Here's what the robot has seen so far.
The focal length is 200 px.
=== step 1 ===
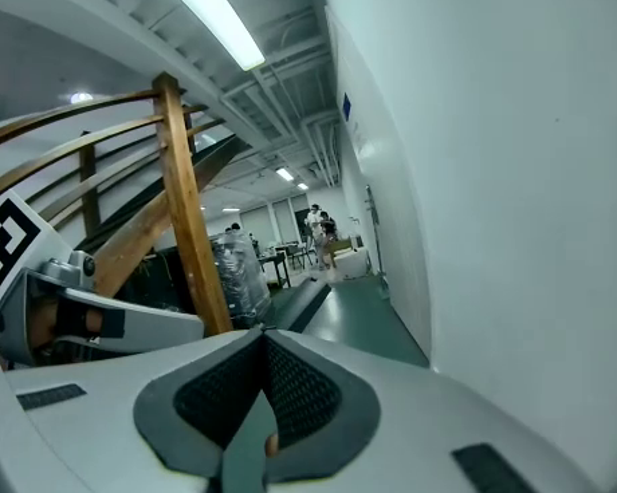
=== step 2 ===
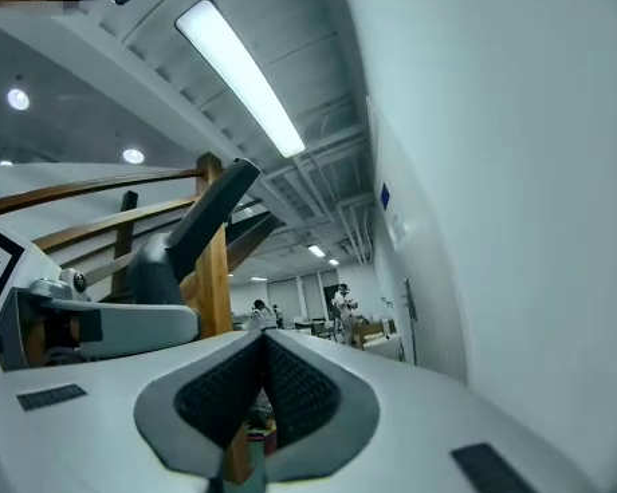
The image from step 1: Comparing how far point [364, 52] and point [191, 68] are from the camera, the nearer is point [364, 52].
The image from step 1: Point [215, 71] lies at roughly 1411 millimetres from the camera.
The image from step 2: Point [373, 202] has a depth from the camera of 2937 millimetres.
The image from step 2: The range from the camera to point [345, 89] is 1419 millimetres.
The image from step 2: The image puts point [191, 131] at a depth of 1180 millimetres.
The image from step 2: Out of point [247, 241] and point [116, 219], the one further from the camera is point [247, 241].
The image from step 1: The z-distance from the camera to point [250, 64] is 1177 millimetres.
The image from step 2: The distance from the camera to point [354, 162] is 2216 millimetres.
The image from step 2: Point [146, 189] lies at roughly 2131 millimetres from the camera.
